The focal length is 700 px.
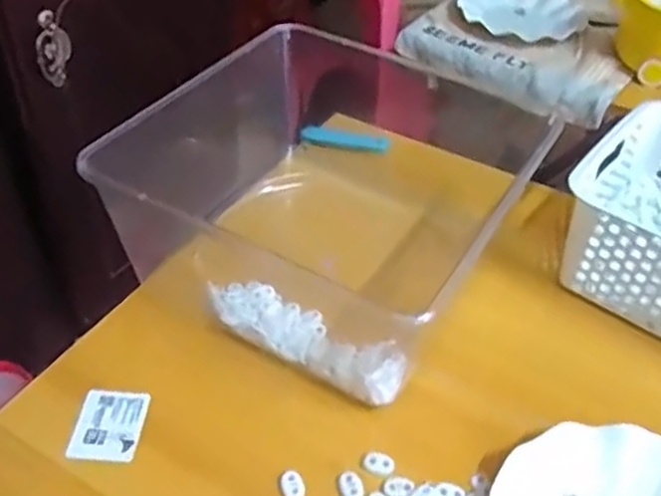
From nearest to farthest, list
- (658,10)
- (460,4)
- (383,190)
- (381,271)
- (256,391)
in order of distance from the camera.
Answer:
(256,391) < (381,271) < (383,190) < (658,10) < (460,4)

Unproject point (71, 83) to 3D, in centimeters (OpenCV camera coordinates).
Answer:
(-33.4, -21.2, 90.7)

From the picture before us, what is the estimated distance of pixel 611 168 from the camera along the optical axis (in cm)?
67.0

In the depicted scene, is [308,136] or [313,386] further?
[308,136]

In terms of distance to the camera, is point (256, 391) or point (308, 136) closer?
point (256, 391)

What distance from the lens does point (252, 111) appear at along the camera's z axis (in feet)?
2.332

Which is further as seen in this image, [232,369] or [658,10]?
[658,10]

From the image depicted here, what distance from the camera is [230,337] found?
0.604 metres

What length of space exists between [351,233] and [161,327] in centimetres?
20.7

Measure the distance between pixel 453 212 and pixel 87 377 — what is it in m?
0.383

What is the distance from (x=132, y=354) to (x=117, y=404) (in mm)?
52

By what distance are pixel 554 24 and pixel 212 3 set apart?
0.521 meters

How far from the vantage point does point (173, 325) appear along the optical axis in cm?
60.5

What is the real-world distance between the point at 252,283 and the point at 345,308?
89mm

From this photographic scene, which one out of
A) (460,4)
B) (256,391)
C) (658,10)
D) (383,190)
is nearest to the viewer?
(256,391)

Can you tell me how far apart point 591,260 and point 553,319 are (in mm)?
64

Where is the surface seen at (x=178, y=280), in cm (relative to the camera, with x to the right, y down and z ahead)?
(-13.6, 2.9, 63.3)

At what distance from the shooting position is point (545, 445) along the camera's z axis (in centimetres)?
51.4

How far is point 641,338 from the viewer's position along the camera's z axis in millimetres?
632

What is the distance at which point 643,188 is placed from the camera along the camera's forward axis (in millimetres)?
717

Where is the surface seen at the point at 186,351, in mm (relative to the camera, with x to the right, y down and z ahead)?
(-121, 87, 593)

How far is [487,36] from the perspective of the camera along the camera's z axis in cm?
99.9

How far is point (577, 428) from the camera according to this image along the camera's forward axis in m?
0.523
